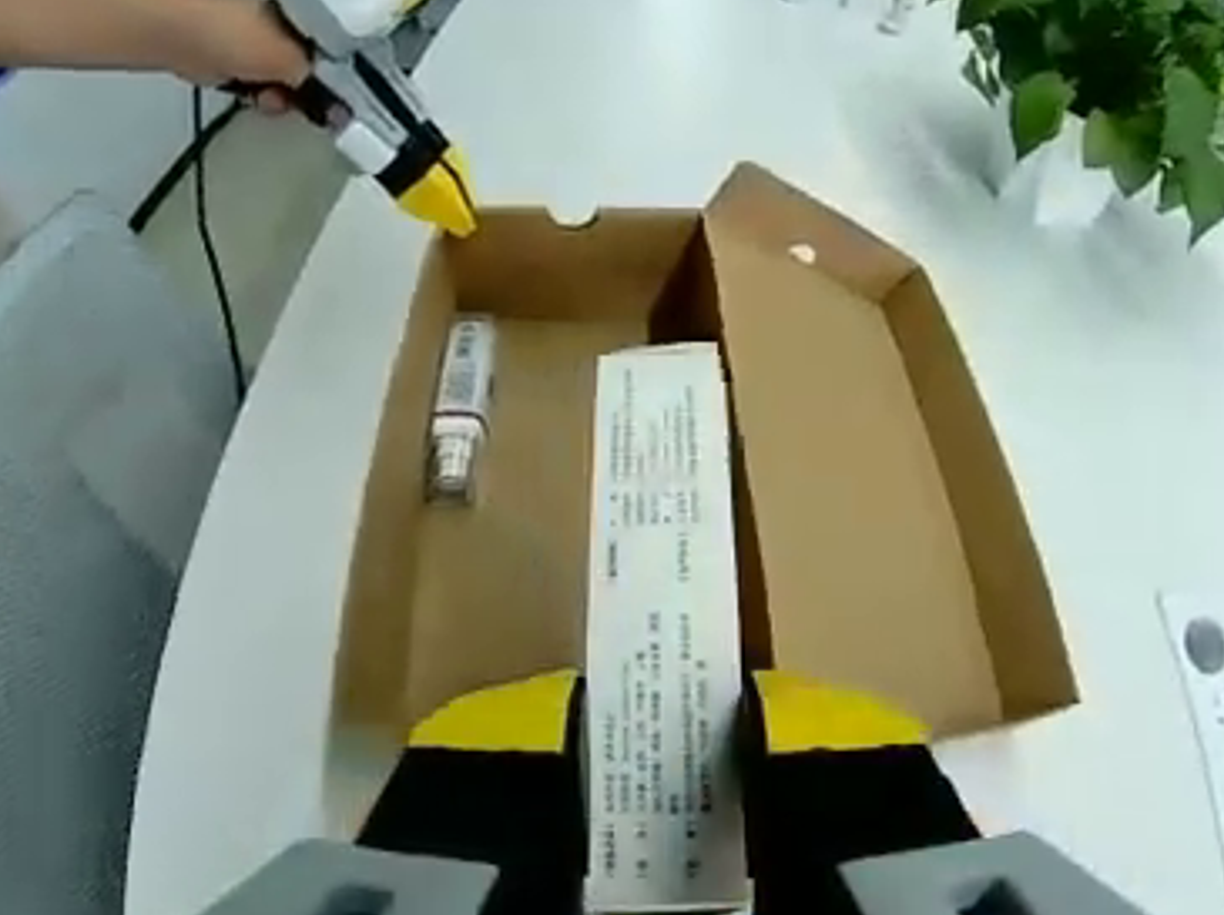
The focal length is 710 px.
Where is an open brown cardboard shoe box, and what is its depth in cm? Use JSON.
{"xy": [883, 447], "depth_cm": 37.3}
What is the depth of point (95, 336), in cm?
29.2
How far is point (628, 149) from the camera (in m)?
0.62
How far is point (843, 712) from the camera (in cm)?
9.4
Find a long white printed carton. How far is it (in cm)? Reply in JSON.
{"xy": [665, 601], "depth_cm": 12.1}
